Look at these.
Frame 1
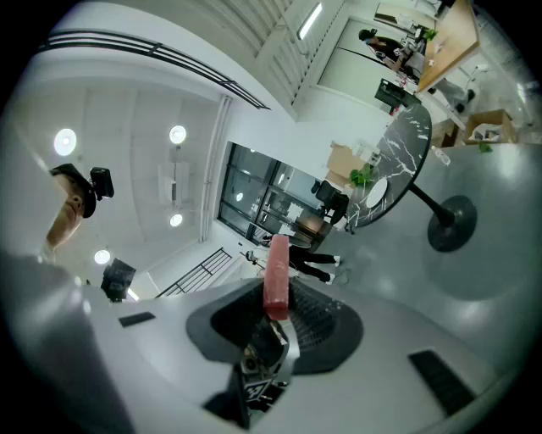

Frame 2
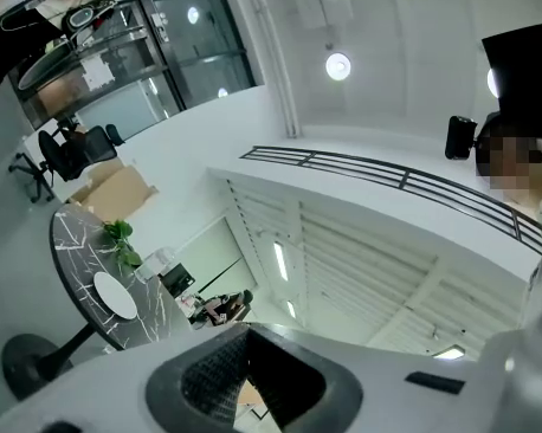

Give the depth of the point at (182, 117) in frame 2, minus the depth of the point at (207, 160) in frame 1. -1.19 meters
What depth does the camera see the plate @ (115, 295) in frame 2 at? 0.34 meters
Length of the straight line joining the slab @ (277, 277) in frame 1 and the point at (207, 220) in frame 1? 6.14 meters
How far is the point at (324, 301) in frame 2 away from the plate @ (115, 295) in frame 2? 4.06 meters
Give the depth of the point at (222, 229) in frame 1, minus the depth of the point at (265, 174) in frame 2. 2.75 meters
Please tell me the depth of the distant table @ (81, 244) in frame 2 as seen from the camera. 0.35 meters
